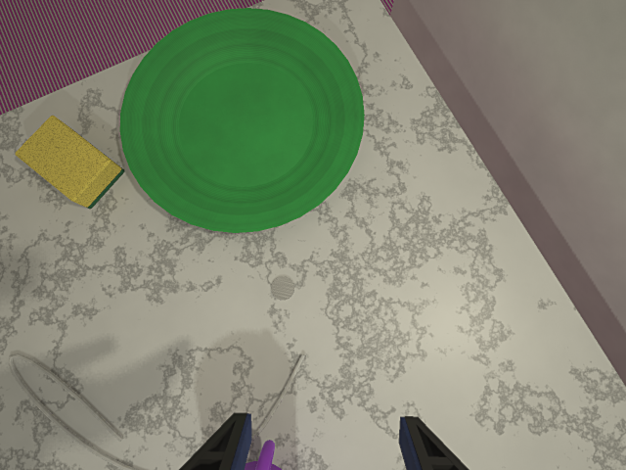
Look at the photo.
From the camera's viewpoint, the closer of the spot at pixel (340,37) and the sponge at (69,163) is the sponge at (69,163).
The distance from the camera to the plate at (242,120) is 43 cm.
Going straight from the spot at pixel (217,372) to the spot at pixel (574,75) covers 47 cm.
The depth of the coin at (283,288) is 40 cm.
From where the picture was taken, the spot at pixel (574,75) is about 38 cm away.
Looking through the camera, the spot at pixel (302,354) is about 39 cm away.
